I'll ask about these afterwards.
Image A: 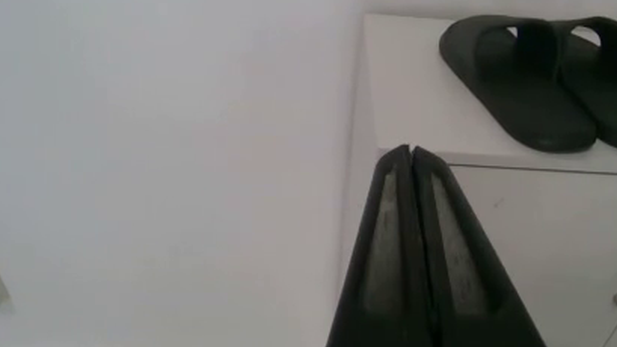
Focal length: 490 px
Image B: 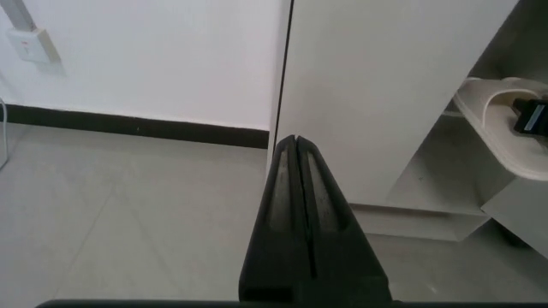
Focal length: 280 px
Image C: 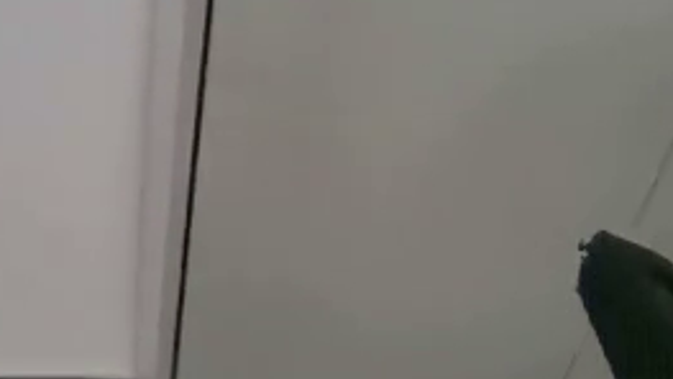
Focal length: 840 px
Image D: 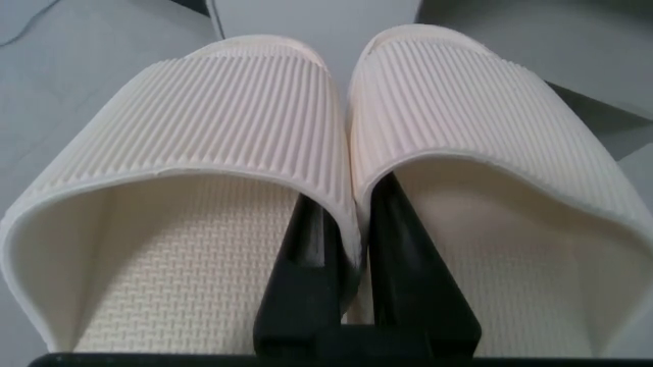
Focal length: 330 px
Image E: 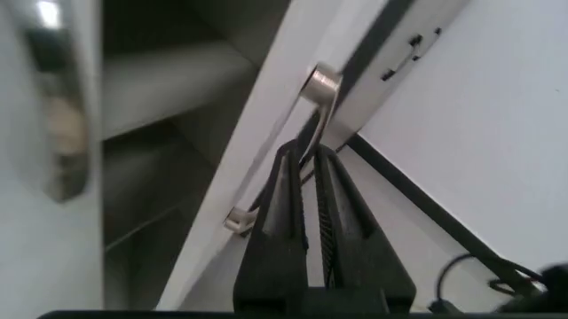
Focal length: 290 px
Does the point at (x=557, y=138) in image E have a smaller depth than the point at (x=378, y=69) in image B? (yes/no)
No

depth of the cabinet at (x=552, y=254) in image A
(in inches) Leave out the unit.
13.7

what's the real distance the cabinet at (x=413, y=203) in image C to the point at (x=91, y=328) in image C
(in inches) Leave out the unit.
15.7

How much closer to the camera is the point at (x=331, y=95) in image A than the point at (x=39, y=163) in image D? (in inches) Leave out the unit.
5.3

